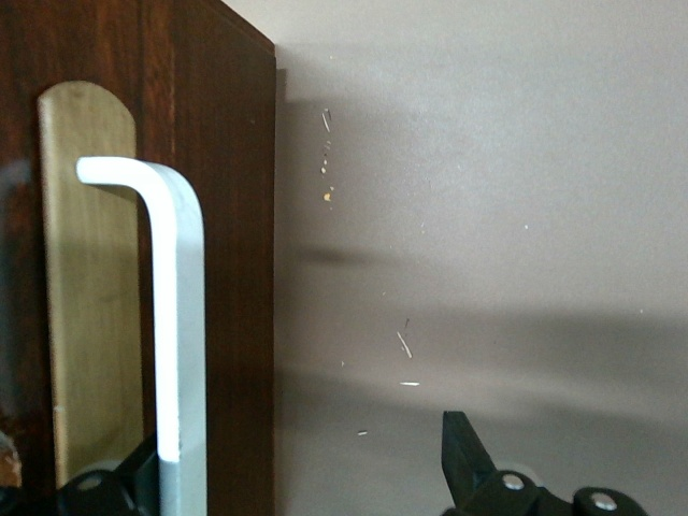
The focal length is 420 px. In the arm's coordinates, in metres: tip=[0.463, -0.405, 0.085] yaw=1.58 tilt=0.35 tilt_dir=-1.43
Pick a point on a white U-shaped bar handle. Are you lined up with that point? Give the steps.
White U-shaped bar handle: at (170, 199)
Going straight down, the gripper lands at: (383, 344)
Gap right in the image ≈ -0.020 m
Gap up in the image ≈ 0.086 m
Image right, in the arm's axes = (cos(yaw), sin(yaw)) = (cos(1.58), sin(1.58)) = (-0.009, 1.000)
Image up, in the arm's axes = (-sin(yaw), cos(yaw)) = (-1.000, -0.009)
Move = gap right × image right + gap up × image up = -0.020 × (-0.009, 1.000) + 0.086 × (-1.000, -0.009) = (-0.086, -0.021) m
Target = tip + move = (0.463, -0.405) + (-0.086, -0.021) = (0.377, -0.426) m
Length of the move = √((-0.086)² + (-0.021)²) = 0.089 m
Lined up (within 0.02 m)? 0.089 ≥ 0.02, so no
